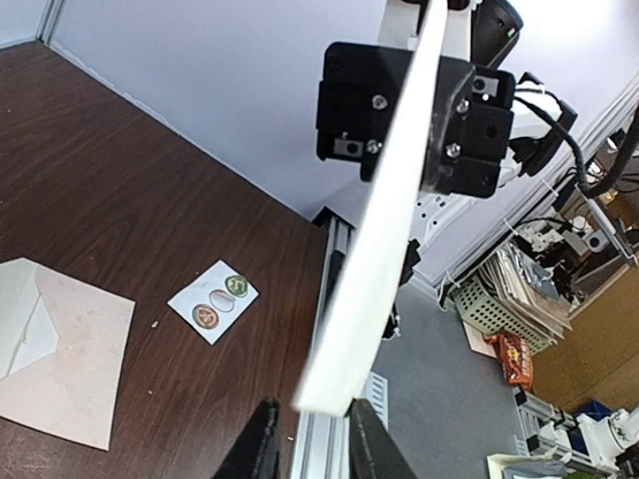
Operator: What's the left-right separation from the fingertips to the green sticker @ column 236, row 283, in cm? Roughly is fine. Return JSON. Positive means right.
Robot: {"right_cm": -10}
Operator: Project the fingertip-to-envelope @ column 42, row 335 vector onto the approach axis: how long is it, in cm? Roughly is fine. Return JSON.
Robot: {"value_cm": 14}
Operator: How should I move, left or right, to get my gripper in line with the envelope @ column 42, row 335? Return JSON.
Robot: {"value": "left"}
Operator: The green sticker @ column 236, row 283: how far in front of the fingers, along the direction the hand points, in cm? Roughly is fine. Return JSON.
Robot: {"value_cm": 34}
